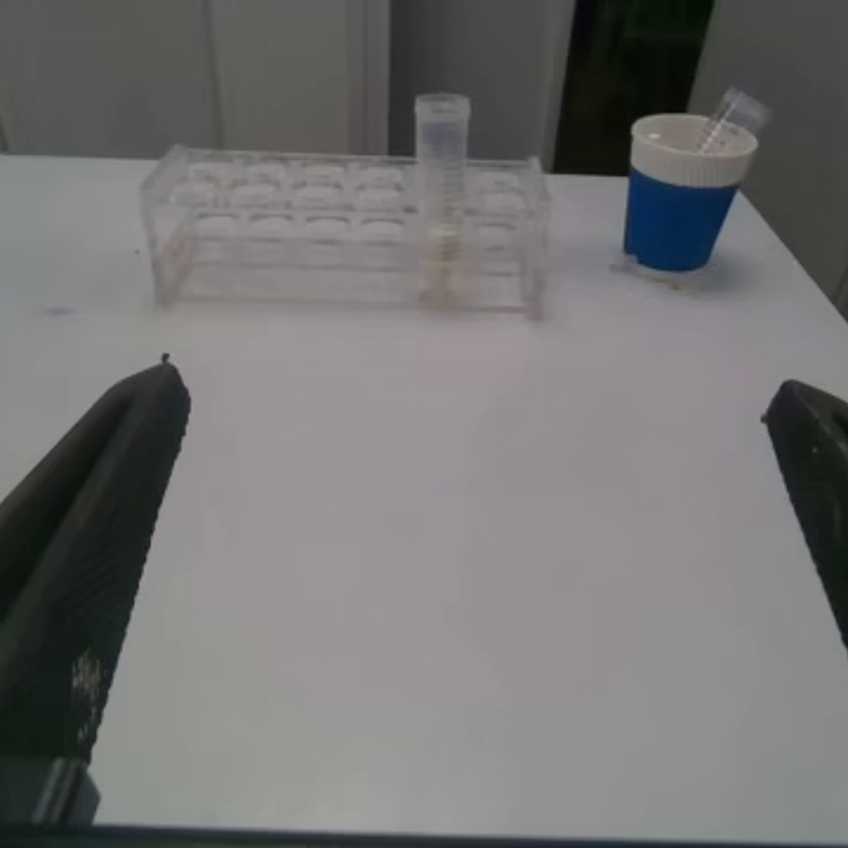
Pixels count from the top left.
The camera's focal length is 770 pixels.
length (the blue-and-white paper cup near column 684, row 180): 101 mm
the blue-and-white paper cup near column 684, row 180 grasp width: 64 mm
